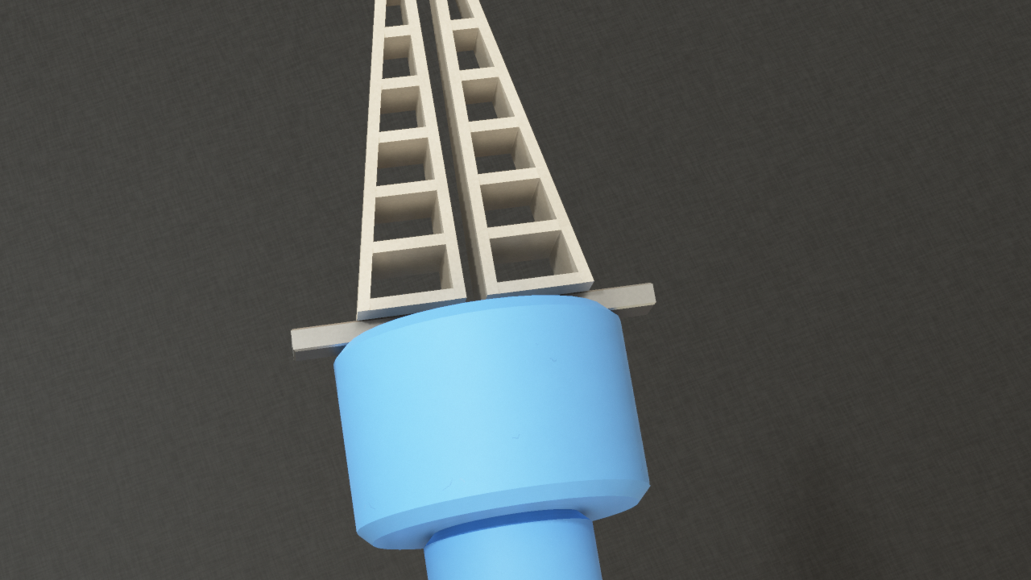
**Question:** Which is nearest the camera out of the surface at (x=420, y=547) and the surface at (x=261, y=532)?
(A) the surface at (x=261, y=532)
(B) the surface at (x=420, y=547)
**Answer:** (B)

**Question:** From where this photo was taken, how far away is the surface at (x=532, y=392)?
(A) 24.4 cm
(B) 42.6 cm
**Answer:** (B)

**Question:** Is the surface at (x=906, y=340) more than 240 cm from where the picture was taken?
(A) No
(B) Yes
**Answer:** (A)

